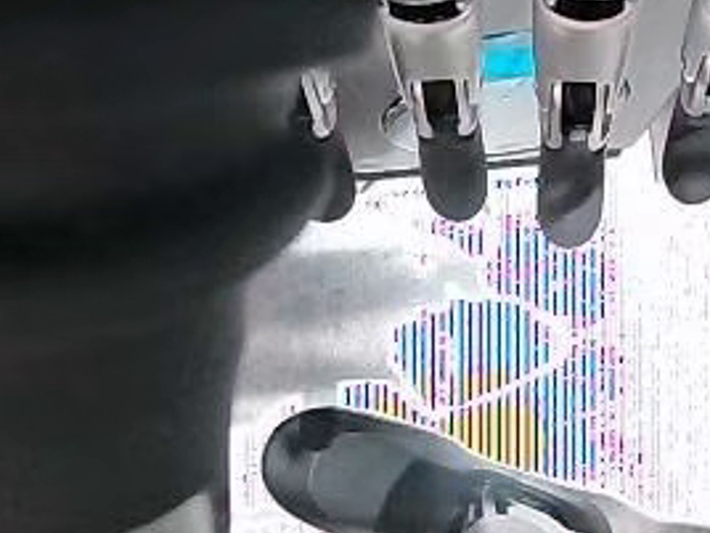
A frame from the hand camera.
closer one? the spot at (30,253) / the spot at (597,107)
The spot at (30,253) is nearer.
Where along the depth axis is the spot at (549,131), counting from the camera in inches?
6.7in from the camera.
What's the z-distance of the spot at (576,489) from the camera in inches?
About 19.9in from the camera.
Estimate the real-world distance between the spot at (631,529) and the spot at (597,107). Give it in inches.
They're about 16.1in apart.
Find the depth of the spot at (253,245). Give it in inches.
I'd estimate 2.9in.
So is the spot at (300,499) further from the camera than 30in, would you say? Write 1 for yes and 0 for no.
0
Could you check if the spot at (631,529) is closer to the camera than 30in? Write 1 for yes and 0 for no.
1
